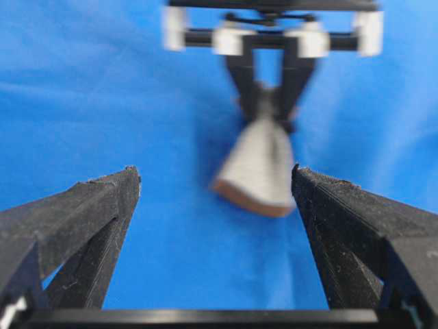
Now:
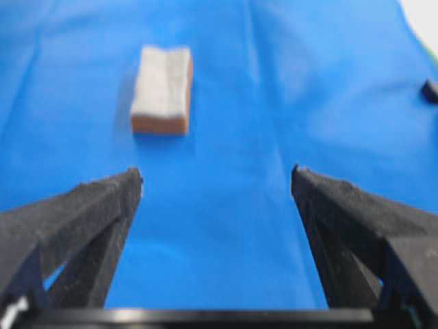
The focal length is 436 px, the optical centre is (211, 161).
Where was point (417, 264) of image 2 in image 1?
on the gripper
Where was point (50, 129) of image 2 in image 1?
out of view
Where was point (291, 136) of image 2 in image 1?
hidden
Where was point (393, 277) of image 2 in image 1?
on the gripper
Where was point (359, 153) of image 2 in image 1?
hidden
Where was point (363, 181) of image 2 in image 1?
hidden
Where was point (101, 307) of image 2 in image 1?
on the gripper
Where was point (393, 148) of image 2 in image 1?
out of view
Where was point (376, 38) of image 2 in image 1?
[433, 53]
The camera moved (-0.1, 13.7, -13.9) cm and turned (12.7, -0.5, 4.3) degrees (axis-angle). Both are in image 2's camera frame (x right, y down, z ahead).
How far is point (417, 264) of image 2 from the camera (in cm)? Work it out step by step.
Match in image 1: it moves with the camera, so can't triangulate
Estimated depth ≈ 8.8 cm
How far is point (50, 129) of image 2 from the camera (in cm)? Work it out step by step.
Match in image 1: out of view, so can't triangulate
Estimated depth ≈ 43.5 cm
